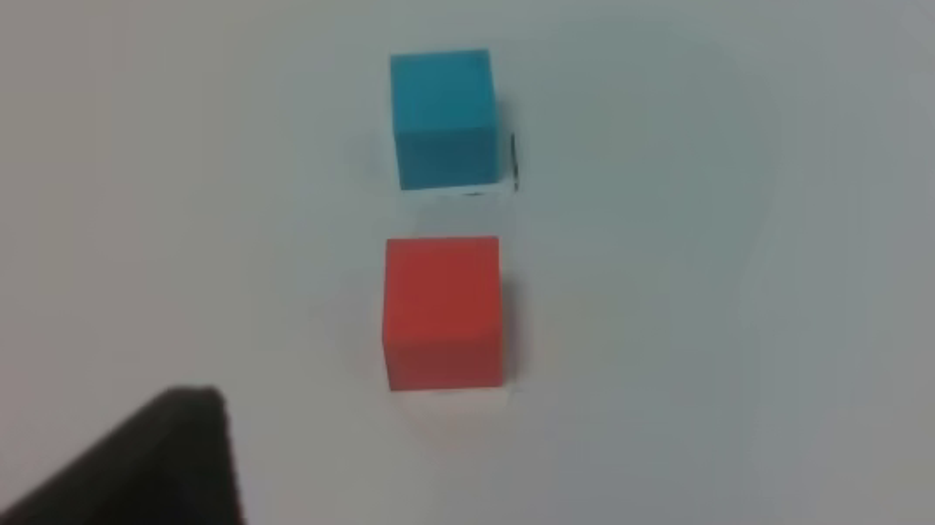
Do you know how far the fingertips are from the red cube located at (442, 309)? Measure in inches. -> 9.1 in
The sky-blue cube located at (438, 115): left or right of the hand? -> Left
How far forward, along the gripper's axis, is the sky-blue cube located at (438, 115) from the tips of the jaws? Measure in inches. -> 11.0 in
